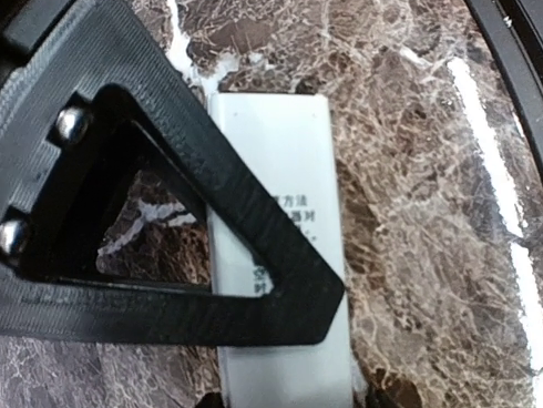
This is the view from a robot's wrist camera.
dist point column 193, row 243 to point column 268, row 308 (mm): 66
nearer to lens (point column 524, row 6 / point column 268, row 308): point column 268, row 308
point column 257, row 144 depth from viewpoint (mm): 86
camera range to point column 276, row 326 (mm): 73
